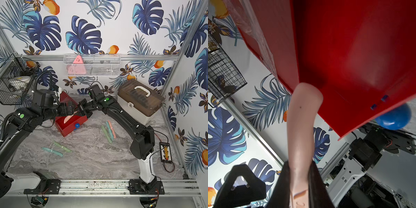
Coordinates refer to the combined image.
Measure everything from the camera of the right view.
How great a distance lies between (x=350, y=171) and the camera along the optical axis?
0.408 meters

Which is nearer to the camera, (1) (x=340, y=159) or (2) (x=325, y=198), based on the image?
(2) (x=325, y=198)

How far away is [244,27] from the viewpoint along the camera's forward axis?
18.7 centimetres

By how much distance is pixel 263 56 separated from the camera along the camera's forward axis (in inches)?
7.99

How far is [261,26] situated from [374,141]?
473mm

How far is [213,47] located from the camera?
0.298 meters

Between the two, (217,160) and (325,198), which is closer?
(325,198)

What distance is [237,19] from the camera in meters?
0.185

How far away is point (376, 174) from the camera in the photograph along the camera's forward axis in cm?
75.2

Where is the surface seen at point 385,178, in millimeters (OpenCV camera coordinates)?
(399, 382, 694)

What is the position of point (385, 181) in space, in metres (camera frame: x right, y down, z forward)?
(0.416, 0.418, 0.724)

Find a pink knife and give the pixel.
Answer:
[301,126]

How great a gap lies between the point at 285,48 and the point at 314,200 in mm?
110

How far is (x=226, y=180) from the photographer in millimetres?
165

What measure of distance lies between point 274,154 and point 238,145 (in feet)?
0.540

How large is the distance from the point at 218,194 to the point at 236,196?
0.025 meters

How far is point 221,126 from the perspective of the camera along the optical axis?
44.9 cm

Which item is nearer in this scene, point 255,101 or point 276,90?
point 255,101
